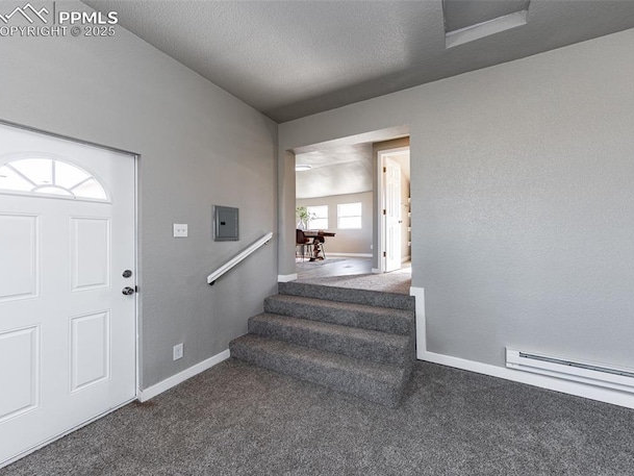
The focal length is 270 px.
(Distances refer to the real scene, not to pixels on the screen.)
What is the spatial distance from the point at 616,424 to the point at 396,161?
407 centimetres

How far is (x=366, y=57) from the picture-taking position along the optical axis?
7.09 feet

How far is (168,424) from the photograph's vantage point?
5.76 ft

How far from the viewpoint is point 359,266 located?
550 centimetres

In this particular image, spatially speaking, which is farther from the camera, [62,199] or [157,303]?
[157,303]

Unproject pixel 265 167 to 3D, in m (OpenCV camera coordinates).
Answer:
(-0.61, -0.85, 3.21)

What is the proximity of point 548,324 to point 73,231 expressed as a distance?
3483 millimetres

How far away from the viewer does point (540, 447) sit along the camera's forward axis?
1503 millimetres

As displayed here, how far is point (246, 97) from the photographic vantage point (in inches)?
109

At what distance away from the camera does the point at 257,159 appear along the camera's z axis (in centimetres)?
308

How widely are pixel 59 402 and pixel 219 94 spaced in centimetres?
265

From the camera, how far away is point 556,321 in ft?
6.81

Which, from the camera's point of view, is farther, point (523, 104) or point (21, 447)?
point (523, 104)

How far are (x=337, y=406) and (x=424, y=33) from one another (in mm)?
2747

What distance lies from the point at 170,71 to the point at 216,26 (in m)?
0.61

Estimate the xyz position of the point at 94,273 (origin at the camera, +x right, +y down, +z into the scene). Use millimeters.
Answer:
(-1504, 239, 1832)

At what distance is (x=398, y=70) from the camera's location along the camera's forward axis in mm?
2324

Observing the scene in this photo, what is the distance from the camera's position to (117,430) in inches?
67.1

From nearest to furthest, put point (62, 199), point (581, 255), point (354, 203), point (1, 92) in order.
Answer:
point (1, 92) → point (62, 199) → point (581, 255) → point (354, 203)

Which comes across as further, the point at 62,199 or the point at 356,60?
the point at 356,60

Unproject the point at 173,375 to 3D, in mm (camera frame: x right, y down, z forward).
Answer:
(-1180, 1130, 2223)

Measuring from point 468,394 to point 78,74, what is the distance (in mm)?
3447

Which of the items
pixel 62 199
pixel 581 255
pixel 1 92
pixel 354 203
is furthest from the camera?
pixel 354 203
